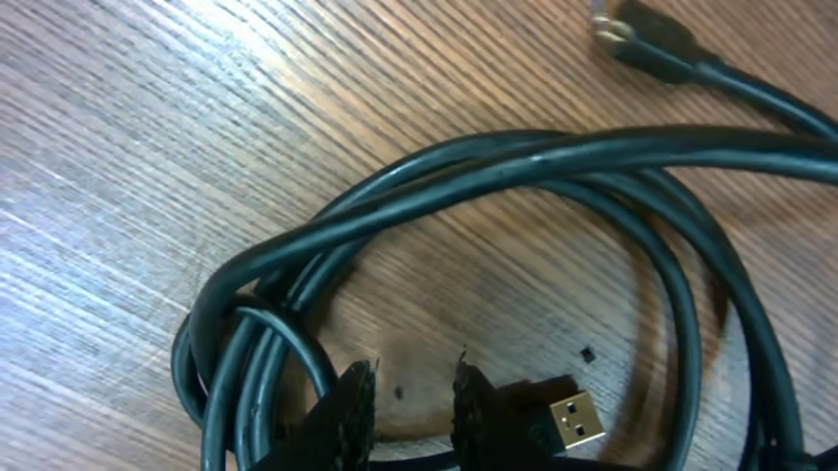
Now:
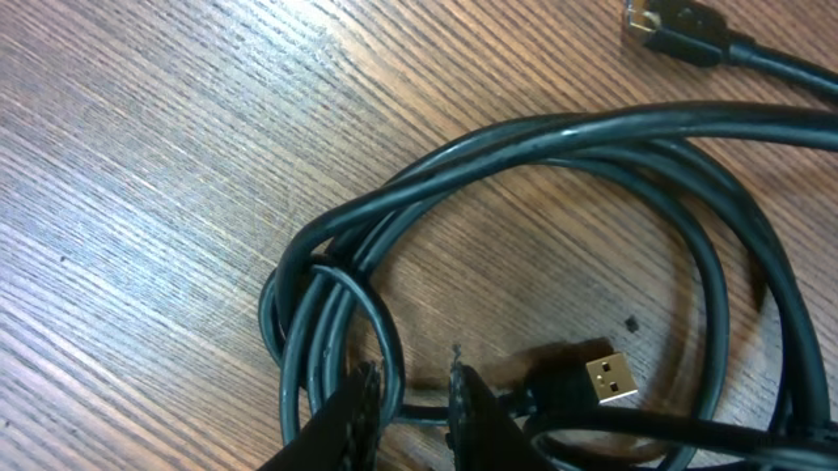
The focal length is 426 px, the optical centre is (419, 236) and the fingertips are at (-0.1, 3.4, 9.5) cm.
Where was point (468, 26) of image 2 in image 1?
[397, 32]
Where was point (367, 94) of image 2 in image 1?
[284, 109]
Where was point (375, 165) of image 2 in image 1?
[297, 189]
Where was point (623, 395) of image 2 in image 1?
[591, 438]
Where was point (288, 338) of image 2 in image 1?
[211, 394]
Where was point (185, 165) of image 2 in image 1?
[63, 193]
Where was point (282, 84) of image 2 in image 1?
[182, 97]
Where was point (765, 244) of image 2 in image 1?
[727, 271]
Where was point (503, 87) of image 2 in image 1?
[439, 100]
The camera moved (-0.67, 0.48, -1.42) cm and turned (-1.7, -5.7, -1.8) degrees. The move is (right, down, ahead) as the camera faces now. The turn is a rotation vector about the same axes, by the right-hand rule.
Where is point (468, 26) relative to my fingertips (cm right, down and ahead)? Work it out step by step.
In image 1: (397, 32)
Lens distortion: small
With the camera's turn undone = (397, 32) rotated by (1.7, 5.7, 1.8) degrees = (446, 16)
Parallax in x = 446 - 468 = -22 px
Pixels from centre = 446 - 419 = 27 px
Depth = (focal length * move right - pixels from centre * move ahead) / parallax = (426 * (-0.67) - 27 * (-1.42)) / (-22) = (-285.42 - (-38.34)) / (-22) = -247.08 / (-22) = 11.2 cm
Right of the camera = (x - centre x) * depth / focal length = (468 - 419) * 11.2 / 426 = 1.3 cm
Down from the camera = (y - centre y) * depth / focal length = (26 - 236) * 11.2 / 426 = -5.5 cm
From the fingertips = (right, down, depth) - fingertips = (1.3, -5.5, 11.2) - (-0.1, 3.4, 9.5) = (1.4, -8.9, 1.7) cm
Between the fingers? no
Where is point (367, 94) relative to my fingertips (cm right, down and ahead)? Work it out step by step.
In image 1: (284, 109)
Lens distortion: small
With the camera's turn undone = (284, 109) rotated by (1.7, 5.7, 1.8) degrees = (332, 95)
Parallax in x = 332 - 367 = -35 px
Pixels from centre = 332 - 419 = -87 px
Depth = (focal length * move right - pixels from centre * move ahead) / parallax = (426 * (-0.67) - (-87) * (-1.42)) / (-35) = (-285.42 - 123.54) / (-35) = -408.96 / (-35) = 11.7 cm
Right of the camera = (x - centre x) * depth / focal length = (367 - 419) * 11.7 / 426 = -1.4 cm
Down from the camera = (y - centre y) * depth / focal length = (94 - 236) * 11.7 / 426 = -3.9 cm
From the fingertips = (right, down, depth) - fingertips = (-1.4, -3.9, 11.7) - (-0.1, 3.4, 9.5) = (-1.3, -7.3, 2.2) cm
Between the fingers? no
